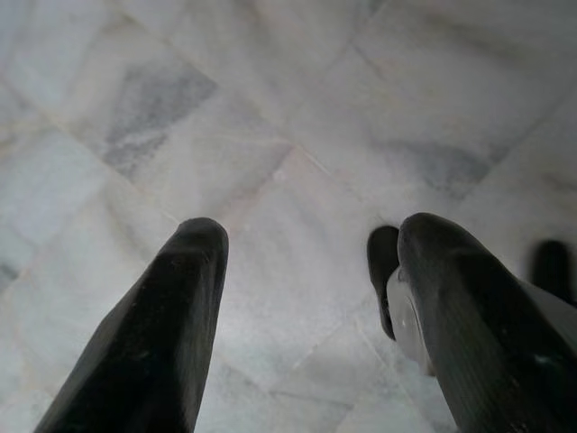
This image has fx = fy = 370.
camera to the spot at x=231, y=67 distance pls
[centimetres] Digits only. 66.0
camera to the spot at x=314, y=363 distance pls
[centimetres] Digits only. 65.0
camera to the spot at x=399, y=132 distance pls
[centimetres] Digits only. 62.3
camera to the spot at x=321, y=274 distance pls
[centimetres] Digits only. 64.5
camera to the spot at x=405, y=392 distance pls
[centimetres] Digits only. 62.5
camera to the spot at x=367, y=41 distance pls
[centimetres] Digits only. 63.9
